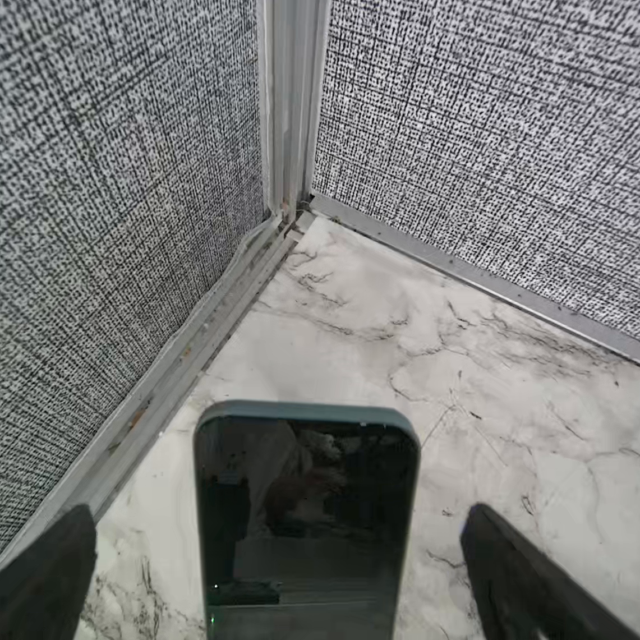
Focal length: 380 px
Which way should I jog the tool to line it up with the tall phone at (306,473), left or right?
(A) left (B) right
(B)
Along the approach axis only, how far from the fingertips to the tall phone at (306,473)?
0.9 inches
